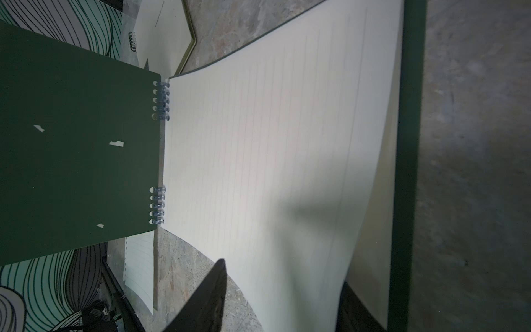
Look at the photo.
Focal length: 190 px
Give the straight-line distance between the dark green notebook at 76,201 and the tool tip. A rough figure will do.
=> approx 229 millimeters
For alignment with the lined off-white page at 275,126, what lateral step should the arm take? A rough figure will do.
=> Around 3 millimeters right.
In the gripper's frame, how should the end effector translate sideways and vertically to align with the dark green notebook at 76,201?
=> The gripper should go 206 millimeters left and 33 millimeters down.
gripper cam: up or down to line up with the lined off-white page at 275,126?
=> Move the hand up.
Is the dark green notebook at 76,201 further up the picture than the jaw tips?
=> Yes.
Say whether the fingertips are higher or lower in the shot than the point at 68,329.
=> The fingertips are higher in the shot.
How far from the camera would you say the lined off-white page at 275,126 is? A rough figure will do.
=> 125 millimeters, roughly.
